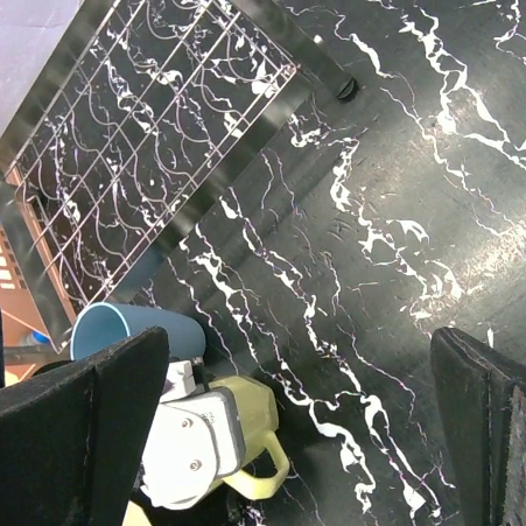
- jaw tip to the light blue tumbler distance: 34 cm.
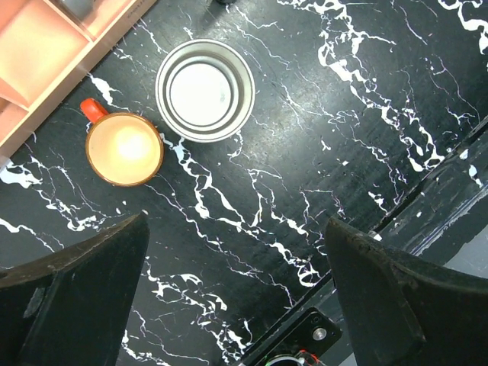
- jaw tip to the peach slotted organizer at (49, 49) distance: 23 cm.
